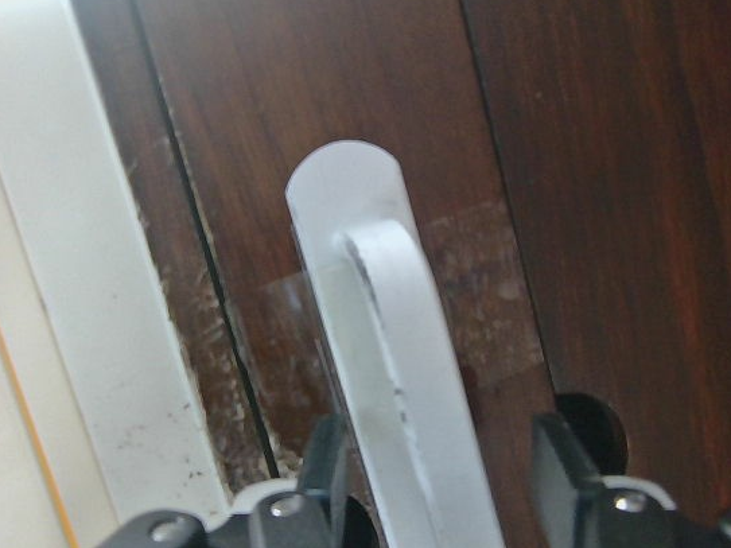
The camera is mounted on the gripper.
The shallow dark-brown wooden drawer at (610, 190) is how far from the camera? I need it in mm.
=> 176 mm
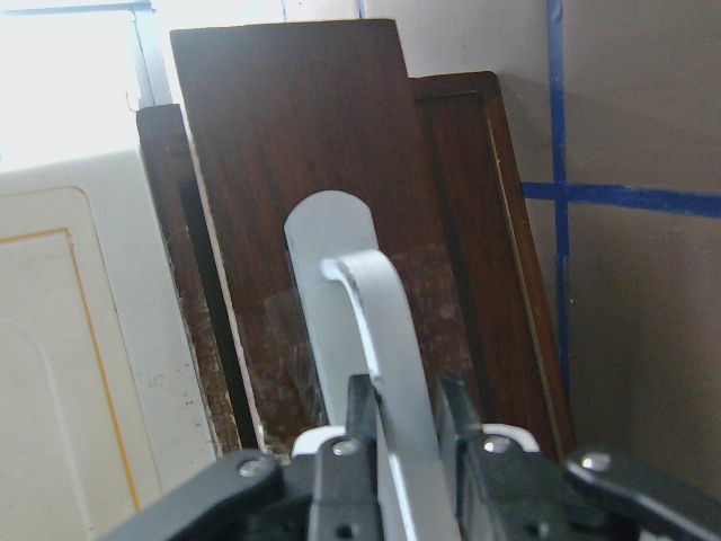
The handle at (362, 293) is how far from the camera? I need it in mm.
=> 145 mm
